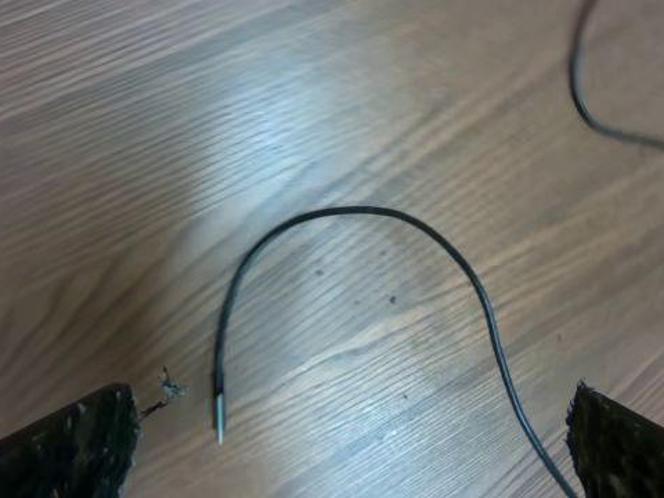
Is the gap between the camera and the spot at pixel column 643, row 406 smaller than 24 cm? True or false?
False.
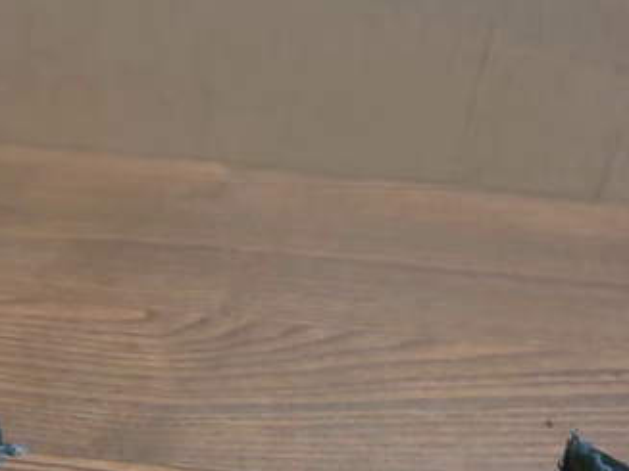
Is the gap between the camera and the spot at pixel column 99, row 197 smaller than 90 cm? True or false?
True.
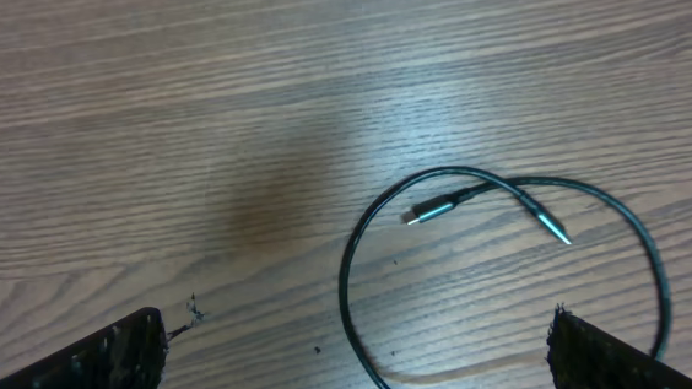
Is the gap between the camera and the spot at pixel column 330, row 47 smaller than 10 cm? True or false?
False.
